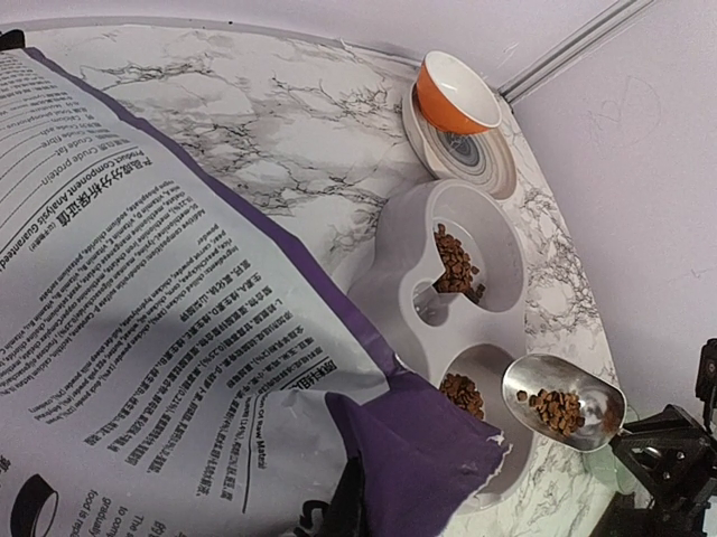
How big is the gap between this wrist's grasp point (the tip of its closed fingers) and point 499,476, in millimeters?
237

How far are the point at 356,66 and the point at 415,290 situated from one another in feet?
0.968

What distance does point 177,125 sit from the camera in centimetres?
25.7

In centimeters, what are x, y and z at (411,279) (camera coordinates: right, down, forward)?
(3.2, 0.2, 26.6)

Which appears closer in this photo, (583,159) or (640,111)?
(640,111)

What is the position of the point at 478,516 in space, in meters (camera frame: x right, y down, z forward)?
(0.104, 0.221, 0.290)

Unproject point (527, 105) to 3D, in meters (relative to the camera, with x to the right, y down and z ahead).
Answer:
(0.319, -0.338, 0.650)

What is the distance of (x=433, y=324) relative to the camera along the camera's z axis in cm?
27.2

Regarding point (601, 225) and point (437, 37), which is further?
point (601, 225)

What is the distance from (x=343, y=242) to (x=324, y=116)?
134mm

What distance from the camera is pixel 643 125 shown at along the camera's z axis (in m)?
0.484

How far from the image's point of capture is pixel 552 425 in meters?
0.244

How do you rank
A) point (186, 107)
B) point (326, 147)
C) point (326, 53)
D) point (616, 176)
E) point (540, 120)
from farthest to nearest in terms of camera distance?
point (540, 120) → point (616, 176) → point (326, 53) → point (326, 147) → point (186, 107)

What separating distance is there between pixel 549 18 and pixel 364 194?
474mm

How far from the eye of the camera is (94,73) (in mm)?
226

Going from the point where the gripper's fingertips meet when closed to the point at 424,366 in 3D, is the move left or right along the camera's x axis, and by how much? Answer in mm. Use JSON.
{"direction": "right", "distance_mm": 38}

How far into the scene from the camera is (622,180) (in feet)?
1.750

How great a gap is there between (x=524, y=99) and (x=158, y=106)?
26.06 inches

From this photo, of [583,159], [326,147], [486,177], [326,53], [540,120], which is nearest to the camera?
[326,147]

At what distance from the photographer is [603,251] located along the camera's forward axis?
22.81 inches

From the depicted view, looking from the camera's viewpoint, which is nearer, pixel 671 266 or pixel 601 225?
pixel 671 266

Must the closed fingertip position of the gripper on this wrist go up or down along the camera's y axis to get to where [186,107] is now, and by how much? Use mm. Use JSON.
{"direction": "up", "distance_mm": 191}

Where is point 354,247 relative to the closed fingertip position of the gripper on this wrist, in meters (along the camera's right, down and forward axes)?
(-0.010, -0.077, 0.220)

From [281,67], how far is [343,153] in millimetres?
116

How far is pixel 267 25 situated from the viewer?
1.209ft

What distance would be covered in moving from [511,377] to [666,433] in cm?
14.9

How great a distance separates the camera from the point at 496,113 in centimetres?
41.1
